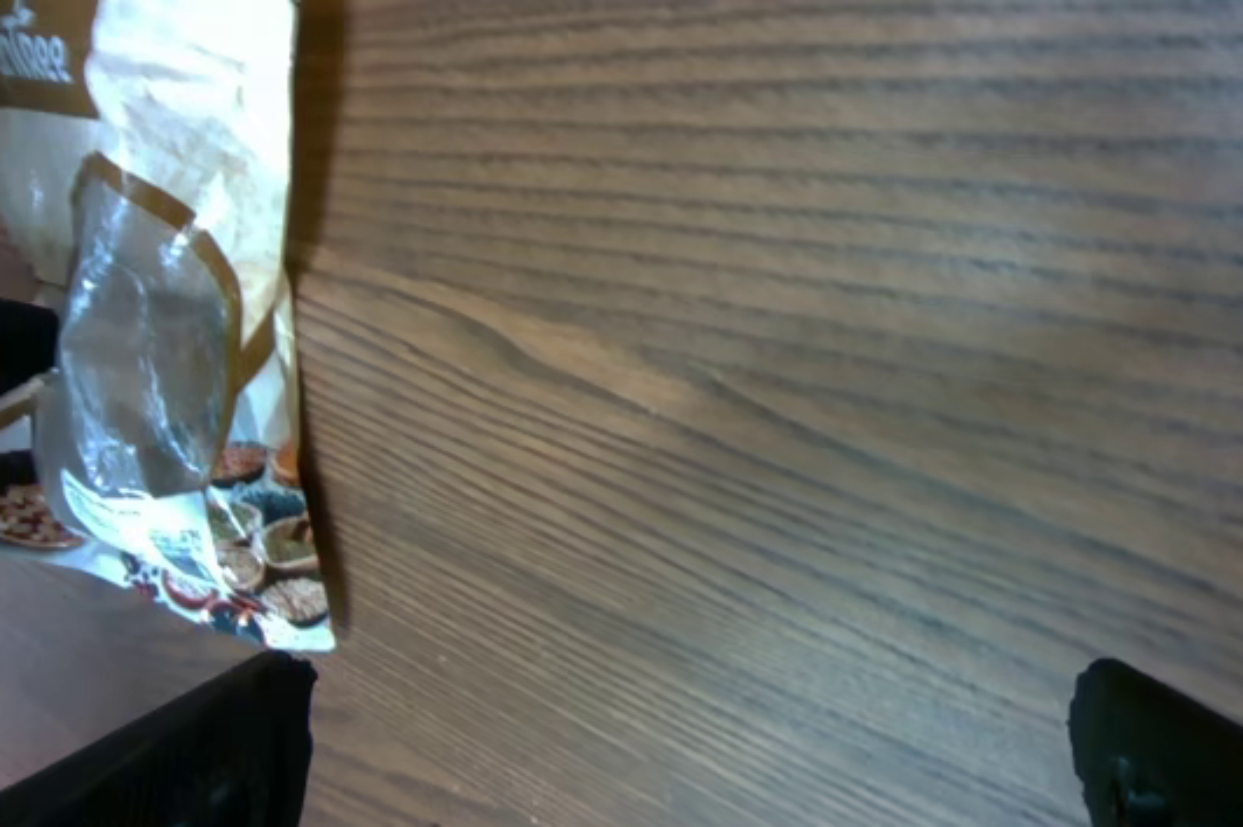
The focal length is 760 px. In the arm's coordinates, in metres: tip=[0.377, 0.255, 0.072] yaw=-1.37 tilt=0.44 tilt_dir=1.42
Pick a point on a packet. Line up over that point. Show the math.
Packet: pixel (134, 447)
Going straight down, the gripper lands at: (859, 488)
Gap right in the image ~ -0.192 m
Gap up in the image ~ -0.007 m (as if seen from straight overhead; perspective puts the point's pixel above the landing spot)
Image right, in the arm's axes = (cos(yaw), sin(yaw)) = (cos(-1.37), sin(-1.37)) = (0.199, -0.980)
Image up, in the arm's axes = (-sin(yaw), cos(yaw)) = (0.980, 0.199)
Move = gap right * image right + gap up * image up = -0.192 * (0.199, -0.980) + (-0.007) * (0.980, 0.199) = (-0.045, 0.187) m
Target = tip + move = (0.377, 0.255) + (-0.045, 0.187) = (0.332, 0.442) m
Length of the move = sqrt((-0.045)**2 + 0.187**2) = 0.192 m
Already lined up (within 0.02 m)? 0.192 >= 0.02, so no
